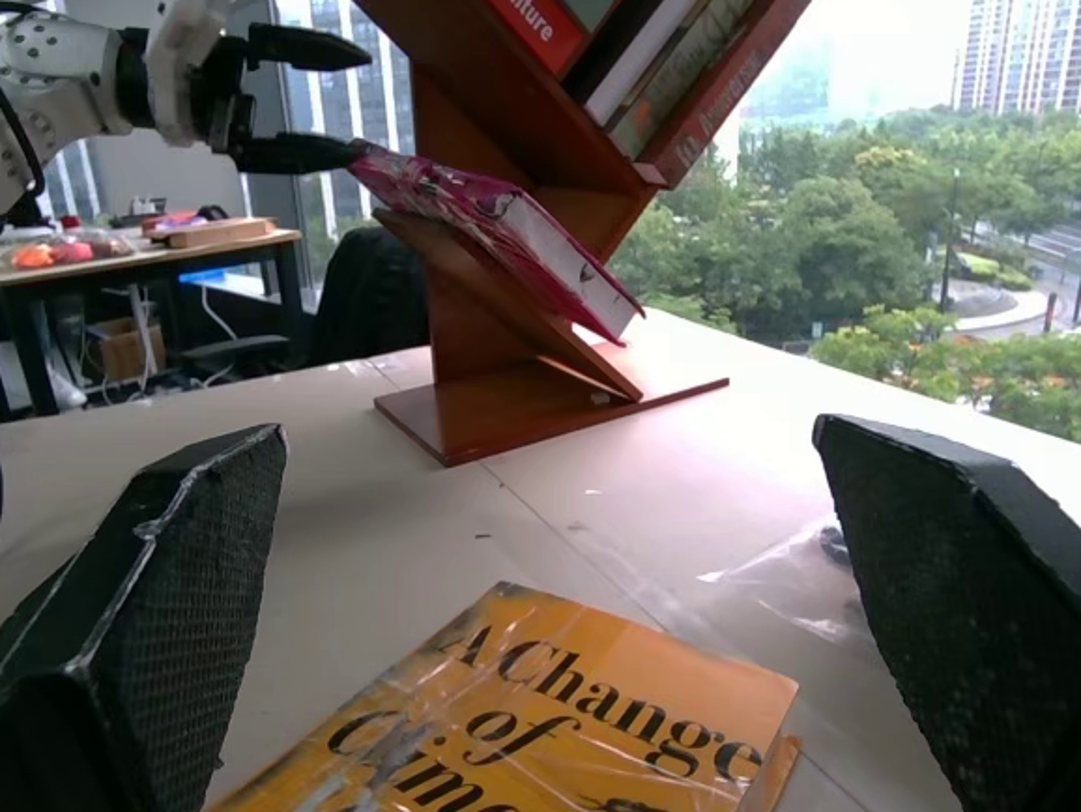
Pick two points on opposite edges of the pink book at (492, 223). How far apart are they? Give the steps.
Actual size ~ 23.1 cm
Edge pixels: (367, 145), (642, 317)
Apparent size = sqrt((642 - 367)**2 + (317 - 145)**2) = 324 px
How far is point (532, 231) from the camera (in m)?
0.474
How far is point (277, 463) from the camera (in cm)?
10.0
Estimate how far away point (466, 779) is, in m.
0.268
